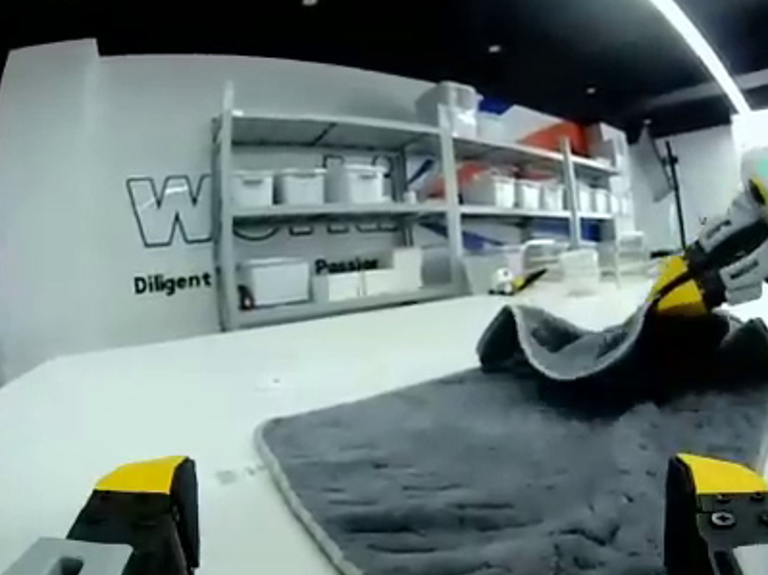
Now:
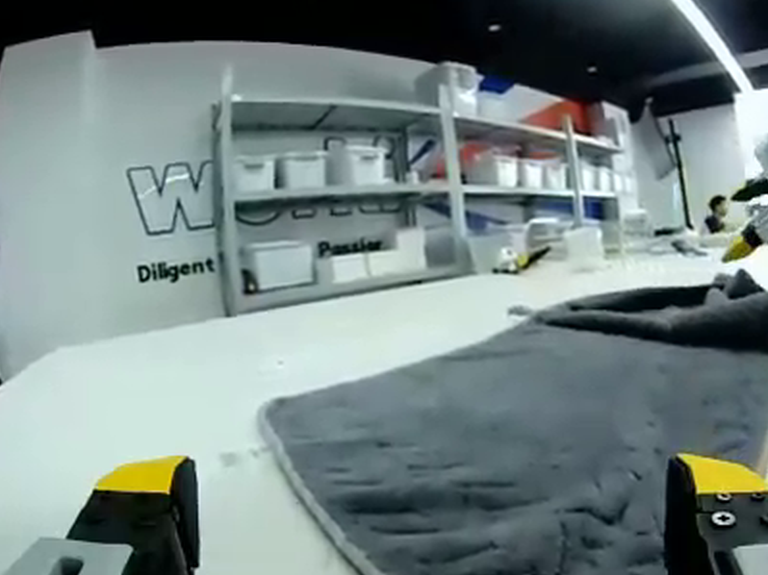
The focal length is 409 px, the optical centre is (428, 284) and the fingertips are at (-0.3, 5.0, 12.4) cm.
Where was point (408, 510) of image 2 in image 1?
[405, 530]
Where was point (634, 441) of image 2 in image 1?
[627, 464]
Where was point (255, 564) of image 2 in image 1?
out of view
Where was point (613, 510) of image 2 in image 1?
[605, 532]
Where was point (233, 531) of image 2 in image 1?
[232, 549]
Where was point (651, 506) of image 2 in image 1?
[643, 527]
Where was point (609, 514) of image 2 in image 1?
[601, 535]
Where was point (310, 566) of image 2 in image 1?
out of view
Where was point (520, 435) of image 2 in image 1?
[516, 457]
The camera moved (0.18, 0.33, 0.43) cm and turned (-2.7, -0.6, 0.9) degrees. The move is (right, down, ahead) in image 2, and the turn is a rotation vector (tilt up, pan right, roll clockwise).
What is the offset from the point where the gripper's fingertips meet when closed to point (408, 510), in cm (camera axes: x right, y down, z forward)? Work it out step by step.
Match in image 1: (405, 530)
Lens distortion: too large to triangulate
Depth ~ 16.5 cm
Right of the camera ~ -0.9 cm
Down from the camera ~ 10.3 cm
Offset = (right, down, depth) - fingertips = (-0.9, 10.3, 16.5) - (-0.3, 5.0, 12.4) = (-0.6, 5.3, 4.1) cm
If I closed now, would that point be between the fingertips? no
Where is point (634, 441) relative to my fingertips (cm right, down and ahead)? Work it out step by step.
Match in image 1: (627, 464)
Lens distortion: too large to triangulate
Depth ~ 19.4 cm
Right of the camera ~ 11.4 cm
Down from the camera ~ 8.7 cm
Offset = (right, down, depth) - fingertips = (11.4, 8.7, 19.4) - (-0.3, 5.0, 12.4) = (11.7, 3.7, 7.0) cm
If I closed now, would that point be between the fingertips? no
